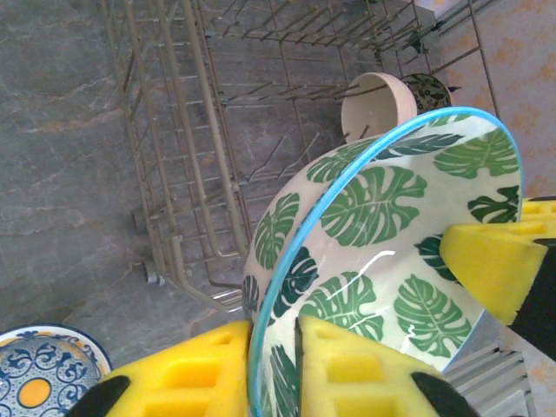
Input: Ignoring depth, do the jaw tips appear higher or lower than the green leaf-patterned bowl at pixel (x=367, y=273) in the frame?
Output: lower
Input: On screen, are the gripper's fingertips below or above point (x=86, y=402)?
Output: above
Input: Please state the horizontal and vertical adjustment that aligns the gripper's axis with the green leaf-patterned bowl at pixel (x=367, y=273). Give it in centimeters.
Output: 4.1 centimeters right, 2.3 centimeters down
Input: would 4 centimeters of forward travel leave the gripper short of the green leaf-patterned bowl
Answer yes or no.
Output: yes
